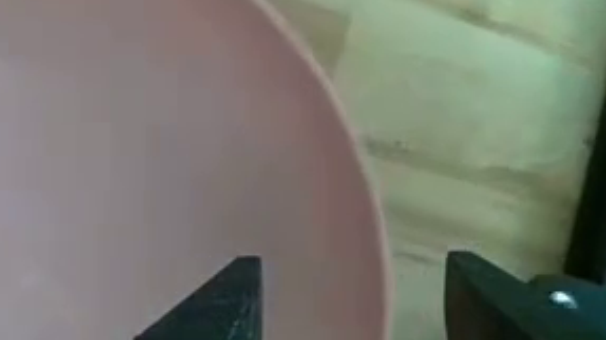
### Say the depth of pixel <174, 58>.
(a) 10cm
(b) 19cm
b

### Compute the depth difference, pixel <64, 129> minus pixel <172, 334>.
(a) 11cm
(b) 6cm
a

### Work out how far pixel <381, 330> is from the camera's viewpoint.
(a) 6cm
(b) 18cm
(c) 3cm
(d) 10cm
b

### From the viewpoint of this shot, is pixel <127, 155> under 42cm away?
(a) No
(b) Yes
b

### Give me the depth of pixel <438, 17>.
(a) 21cm
(b) 14cm
a

### 10cm: is pixel <421, 224> farther than that from the camera?
(a) No
(b) Yes
b

